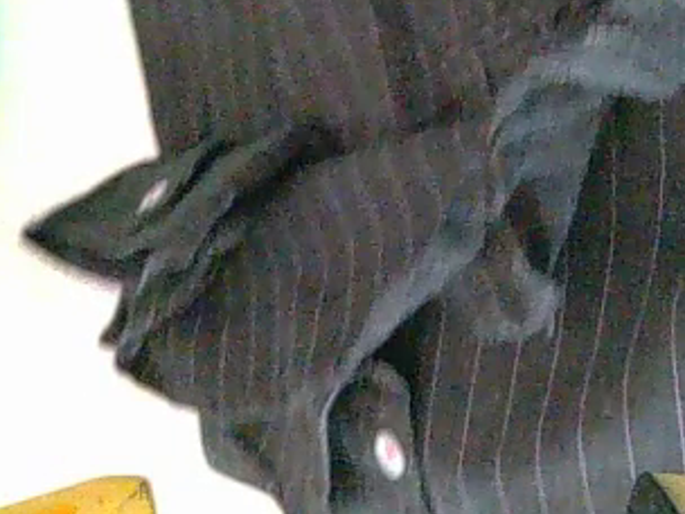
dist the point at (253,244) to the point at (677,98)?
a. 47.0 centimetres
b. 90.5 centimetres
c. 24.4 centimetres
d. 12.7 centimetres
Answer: d. 12.7 centimetres
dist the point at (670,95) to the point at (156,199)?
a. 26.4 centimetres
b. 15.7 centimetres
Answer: b. 15.7 centimetres
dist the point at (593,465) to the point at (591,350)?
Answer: 2.6 centimetres
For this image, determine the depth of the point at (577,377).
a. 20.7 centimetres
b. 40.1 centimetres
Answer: a. 20.7 centimetres
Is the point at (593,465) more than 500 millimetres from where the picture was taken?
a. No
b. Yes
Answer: a. No
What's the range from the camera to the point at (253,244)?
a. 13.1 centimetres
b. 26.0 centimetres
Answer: b. 26.0 centimetres
